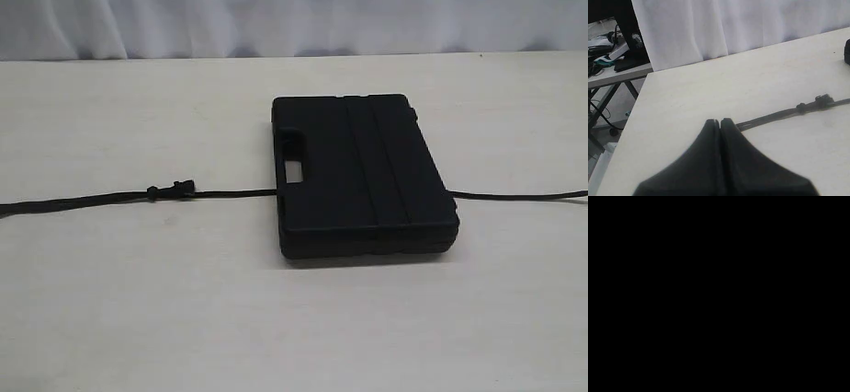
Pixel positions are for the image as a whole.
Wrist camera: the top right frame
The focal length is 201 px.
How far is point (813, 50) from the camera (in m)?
0.59
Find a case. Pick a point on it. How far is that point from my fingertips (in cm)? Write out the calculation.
Where the fingertips would meet: pixel (720, 142), depth ≈ 12.0 cm
Case: pixel (846, 50), depth ≈ 45.2 cm
Ahead = object depth − fingertip depth = 45.2 − 12.0 = 33.2 cm
Right of the fingertips ≈ 28.4 cm
Down from the fingertips ≈ -11.7 cm
Straight-line distance = √(ahead² + right² + down²) = √(33.2² + 28.4² + (-11.7)²) = 45.2 cm
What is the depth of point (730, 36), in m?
0.65
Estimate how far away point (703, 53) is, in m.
0.67
